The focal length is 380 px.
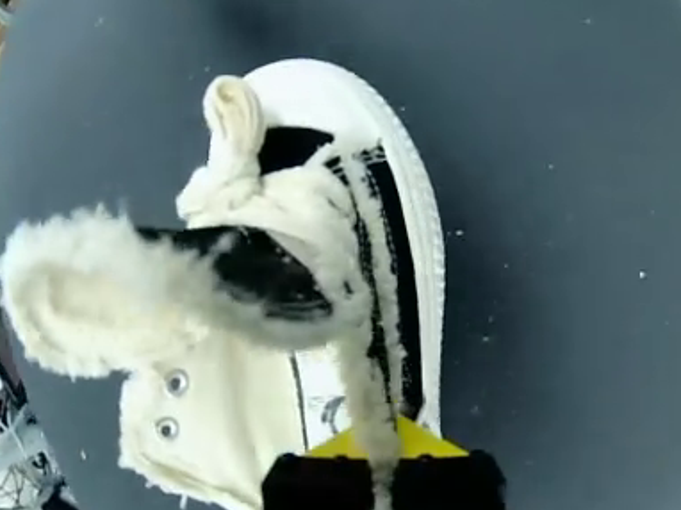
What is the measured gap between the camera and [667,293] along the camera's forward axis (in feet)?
0.537

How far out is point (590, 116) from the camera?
179mm

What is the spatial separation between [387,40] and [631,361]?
0.243 m

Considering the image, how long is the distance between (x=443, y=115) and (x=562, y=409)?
0.179 metres

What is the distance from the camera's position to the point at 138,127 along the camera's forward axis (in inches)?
8.65

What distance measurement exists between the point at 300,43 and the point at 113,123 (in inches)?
5.70

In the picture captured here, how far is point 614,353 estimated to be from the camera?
0.167 metres

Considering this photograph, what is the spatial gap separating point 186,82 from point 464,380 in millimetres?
250

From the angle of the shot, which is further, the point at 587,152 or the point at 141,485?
the point at 141,485

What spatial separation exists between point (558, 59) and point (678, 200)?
12.1 centimetres

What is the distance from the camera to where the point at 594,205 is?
176mm

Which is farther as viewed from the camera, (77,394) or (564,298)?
(77,394)

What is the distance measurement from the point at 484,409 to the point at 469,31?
0.224m

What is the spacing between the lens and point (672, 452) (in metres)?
0.151

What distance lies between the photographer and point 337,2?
207mm

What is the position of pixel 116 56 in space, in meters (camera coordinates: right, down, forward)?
(-0.185, -0.161, 0.232)

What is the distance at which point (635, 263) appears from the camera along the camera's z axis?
0.169 meters

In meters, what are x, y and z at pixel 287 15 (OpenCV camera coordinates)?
(-0.039, -0.159, 0.211)

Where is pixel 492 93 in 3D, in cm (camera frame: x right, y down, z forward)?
(8.5, -9.5, 18.9)

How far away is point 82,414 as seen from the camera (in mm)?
211

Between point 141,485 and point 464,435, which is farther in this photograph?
point 141,485
